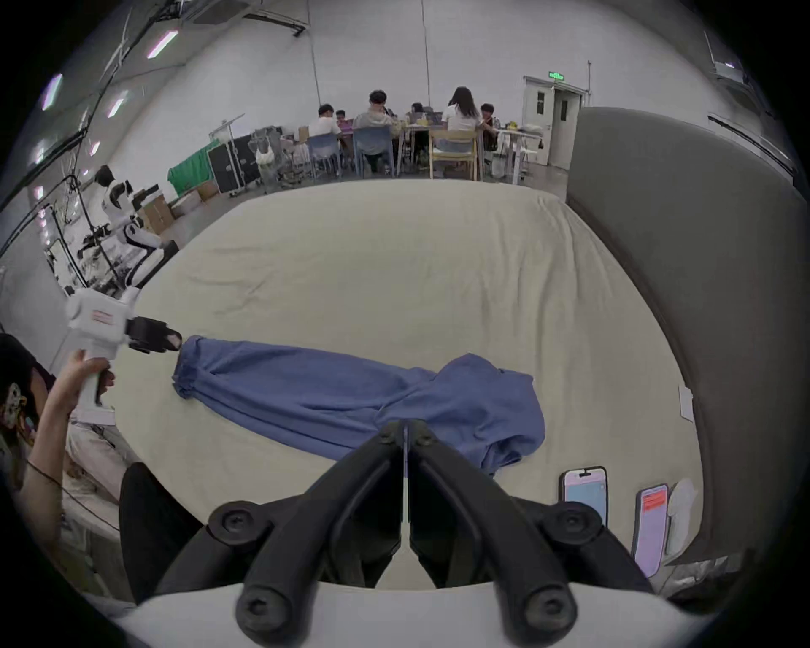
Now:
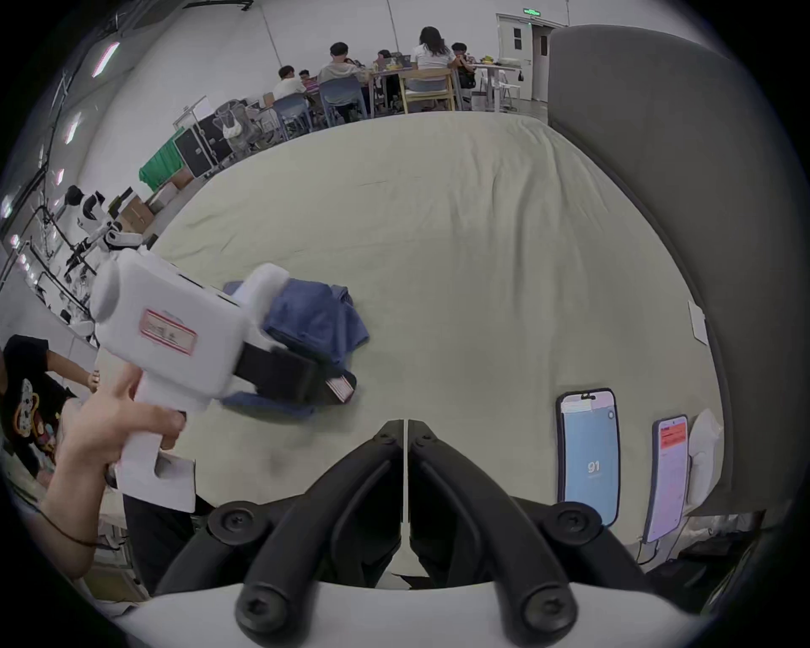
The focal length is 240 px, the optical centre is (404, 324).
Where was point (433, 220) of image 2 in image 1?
[466, 307]
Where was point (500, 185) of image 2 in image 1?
[524, 275]
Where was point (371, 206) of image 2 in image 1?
[409, 283]
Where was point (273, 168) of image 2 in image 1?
[306, 213]
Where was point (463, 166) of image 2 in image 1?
[491, 249]
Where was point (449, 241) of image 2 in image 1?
[479, 331]
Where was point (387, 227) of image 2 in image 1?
[424, 308]
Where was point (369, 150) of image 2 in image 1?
[403, 217]
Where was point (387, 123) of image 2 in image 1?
[415, 185]
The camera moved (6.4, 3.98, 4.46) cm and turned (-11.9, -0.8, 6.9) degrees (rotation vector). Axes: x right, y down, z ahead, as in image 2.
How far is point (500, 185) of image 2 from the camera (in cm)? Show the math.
In image 1: (524, 275)
Lens distortion: too large to triangulate
Depth ≈ 41.9 cm
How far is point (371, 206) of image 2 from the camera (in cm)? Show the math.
In image 1: (409, 283)
Lens distortion: too large to triangulate
Depth ≈ 43.2 cm
